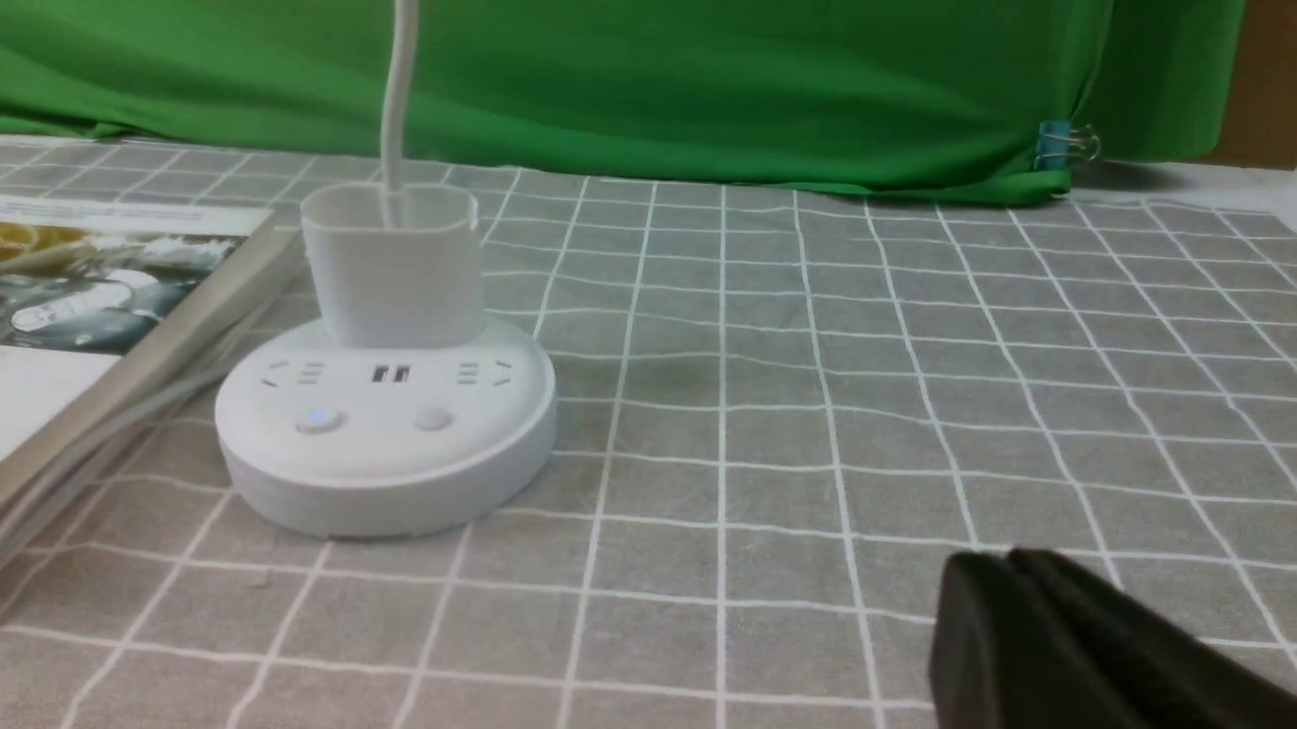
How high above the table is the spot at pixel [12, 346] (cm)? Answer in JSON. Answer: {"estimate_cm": 3.6}
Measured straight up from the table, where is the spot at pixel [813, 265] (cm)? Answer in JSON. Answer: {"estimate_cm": 0.0}
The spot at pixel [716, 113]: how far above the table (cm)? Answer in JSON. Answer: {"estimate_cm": 4.4}
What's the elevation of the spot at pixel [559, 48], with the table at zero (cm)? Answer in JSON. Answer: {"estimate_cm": 8.0}
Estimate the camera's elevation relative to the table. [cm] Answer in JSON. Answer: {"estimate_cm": 24.0}
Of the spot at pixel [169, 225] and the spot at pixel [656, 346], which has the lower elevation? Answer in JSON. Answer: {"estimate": "spot at pixel [656, 346]"}
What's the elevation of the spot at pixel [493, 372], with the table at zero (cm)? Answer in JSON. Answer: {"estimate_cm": 2.8}
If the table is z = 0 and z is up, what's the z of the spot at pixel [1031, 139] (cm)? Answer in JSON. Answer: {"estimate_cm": 4.5}
